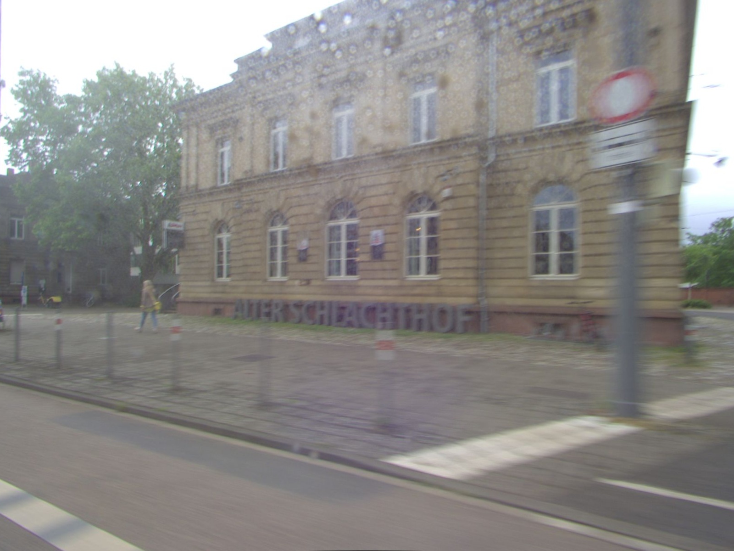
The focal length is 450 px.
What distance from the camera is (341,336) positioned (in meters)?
13.5

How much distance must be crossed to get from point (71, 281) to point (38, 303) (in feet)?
25.7

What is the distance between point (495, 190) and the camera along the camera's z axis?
46.3 ft

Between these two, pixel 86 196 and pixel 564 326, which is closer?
pixel 564 326

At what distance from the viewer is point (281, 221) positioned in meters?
18.9

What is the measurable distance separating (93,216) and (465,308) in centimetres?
3462

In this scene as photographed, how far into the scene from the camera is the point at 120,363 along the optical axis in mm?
9110

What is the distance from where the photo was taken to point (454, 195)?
14303 millimetres

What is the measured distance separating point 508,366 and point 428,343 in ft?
11.3

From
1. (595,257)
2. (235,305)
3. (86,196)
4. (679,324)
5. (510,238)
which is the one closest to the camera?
(679,324)

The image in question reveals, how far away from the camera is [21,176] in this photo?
42909 mm

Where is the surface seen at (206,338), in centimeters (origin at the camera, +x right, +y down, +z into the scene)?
(-471, 177, 1311)

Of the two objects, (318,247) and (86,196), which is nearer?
(318,247)

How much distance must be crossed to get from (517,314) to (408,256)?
4.24 m

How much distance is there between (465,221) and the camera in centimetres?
1409

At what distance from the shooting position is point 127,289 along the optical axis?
157 feet

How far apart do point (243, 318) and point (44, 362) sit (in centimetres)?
950

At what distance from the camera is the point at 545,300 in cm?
1320

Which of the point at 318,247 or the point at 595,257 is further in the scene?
the point at 318,247

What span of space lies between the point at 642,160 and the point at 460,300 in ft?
30.6

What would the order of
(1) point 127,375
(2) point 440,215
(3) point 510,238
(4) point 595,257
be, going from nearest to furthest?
(1) point 127,375 < (4) point 595,257 < (3) point 510,238 < (2) point 440,215

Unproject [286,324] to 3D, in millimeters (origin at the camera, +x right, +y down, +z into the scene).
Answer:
(-3040, 1785, 17054)

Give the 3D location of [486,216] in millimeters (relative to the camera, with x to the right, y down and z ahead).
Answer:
(3761, -1774, 14213)
